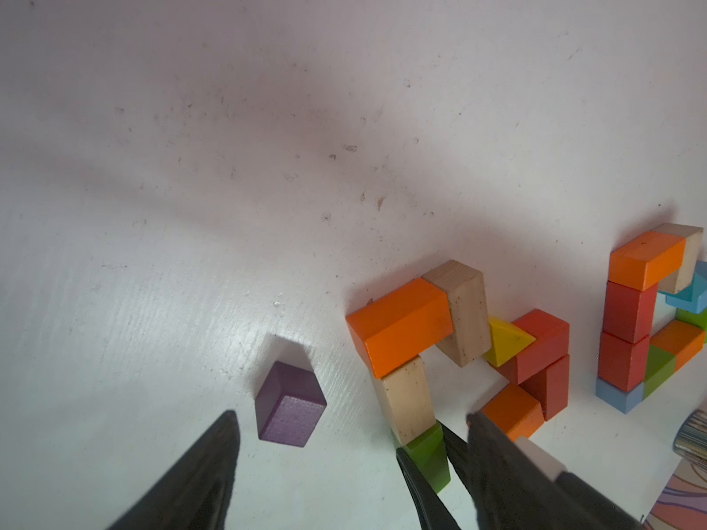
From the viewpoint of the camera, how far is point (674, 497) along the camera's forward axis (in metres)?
0.613

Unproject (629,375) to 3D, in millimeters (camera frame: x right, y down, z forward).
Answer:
(290, 109, 317)

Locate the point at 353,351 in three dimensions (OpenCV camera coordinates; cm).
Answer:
(0.0, 5.5, 20.3)

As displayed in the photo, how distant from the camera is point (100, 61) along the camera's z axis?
4.55 inches

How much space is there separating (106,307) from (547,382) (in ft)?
1.024

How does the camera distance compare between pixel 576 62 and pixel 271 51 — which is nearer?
pixel 271 51

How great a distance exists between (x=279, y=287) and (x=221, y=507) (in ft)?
0.333

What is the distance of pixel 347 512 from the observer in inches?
9.72

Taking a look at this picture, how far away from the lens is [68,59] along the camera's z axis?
0.368ft

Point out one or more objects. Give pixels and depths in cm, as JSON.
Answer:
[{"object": "purple wooden cube", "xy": [291, 404], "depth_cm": 16.2}, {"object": "small green wooden block", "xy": [429, 452], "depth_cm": 21.6}]

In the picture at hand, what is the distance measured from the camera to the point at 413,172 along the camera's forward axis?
0.183 metres

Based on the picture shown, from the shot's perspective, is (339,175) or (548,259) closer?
(339,175)

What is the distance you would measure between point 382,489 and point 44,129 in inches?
12.08

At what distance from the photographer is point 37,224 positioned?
122 mm

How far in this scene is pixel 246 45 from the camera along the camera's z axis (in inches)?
5.23

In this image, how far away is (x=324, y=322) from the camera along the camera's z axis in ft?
0.618

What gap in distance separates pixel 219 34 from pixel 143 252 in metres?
0.099

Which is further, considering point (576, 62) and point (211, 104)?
point (576, 62)
